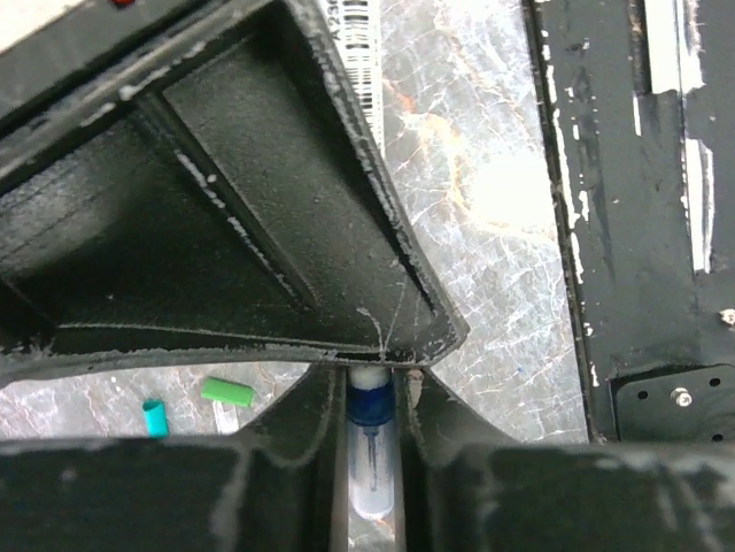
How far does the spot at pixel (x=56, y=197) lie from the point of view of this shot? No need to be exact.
Somewhere near 0.07 m.
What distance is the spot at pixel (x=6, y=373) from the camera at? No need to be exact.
I'd estimate 0.07 m.
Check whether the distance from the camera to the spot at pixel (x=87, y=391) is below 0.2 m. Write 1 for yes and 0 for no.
0
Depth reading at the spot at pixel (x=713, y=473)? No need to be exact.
I'd say 0.03 m.
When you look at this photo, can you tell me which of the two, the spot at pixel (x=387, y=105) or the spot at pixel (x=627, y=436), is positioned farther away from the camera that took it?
the spot at pixel (x=627, y=436)
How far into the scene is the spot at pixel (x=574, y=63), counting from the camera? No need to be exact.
0.24 m or so.
